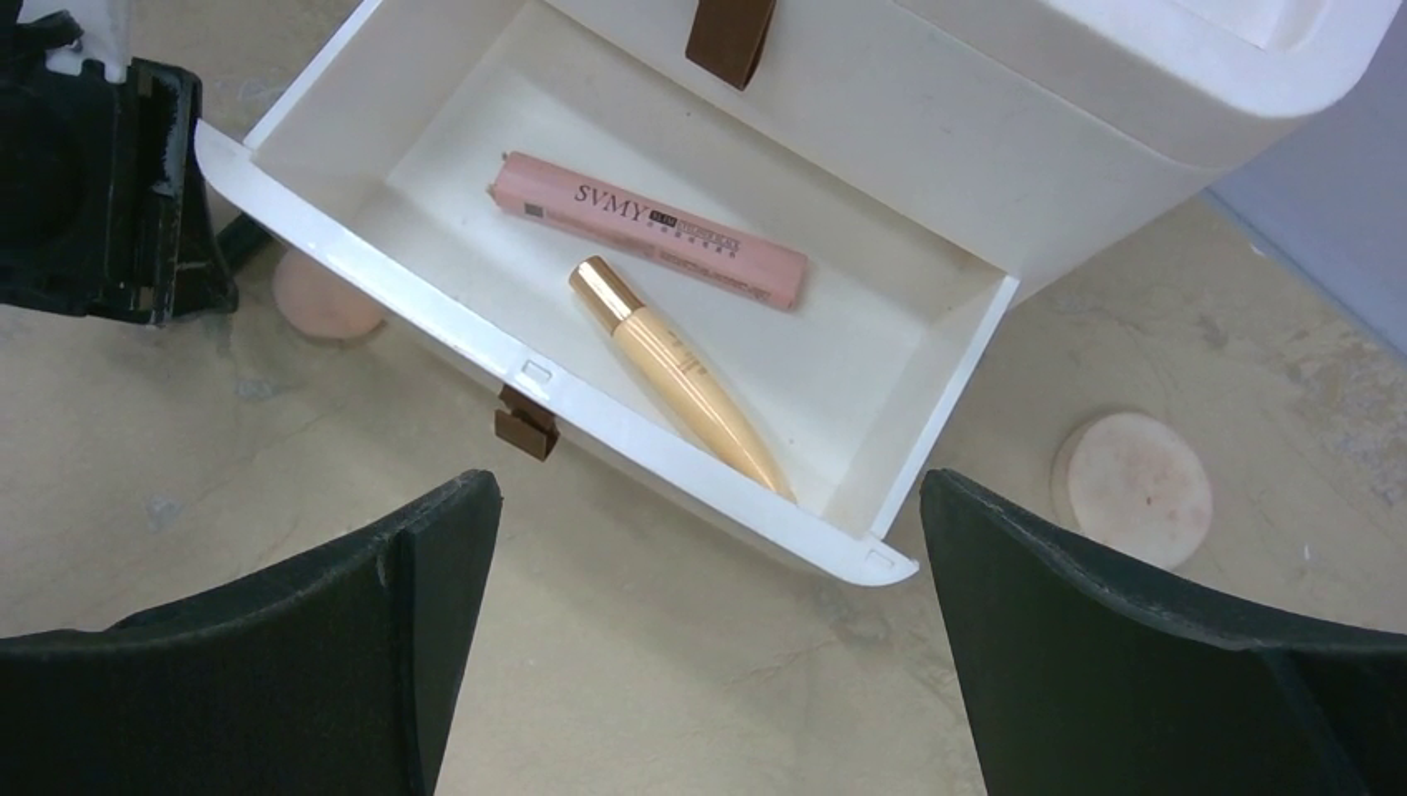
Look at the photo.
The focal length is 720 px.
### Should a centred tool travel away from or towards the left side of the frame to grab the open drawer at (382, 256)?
Towards

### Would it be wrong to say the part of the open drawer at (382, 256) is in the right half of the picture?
Yes

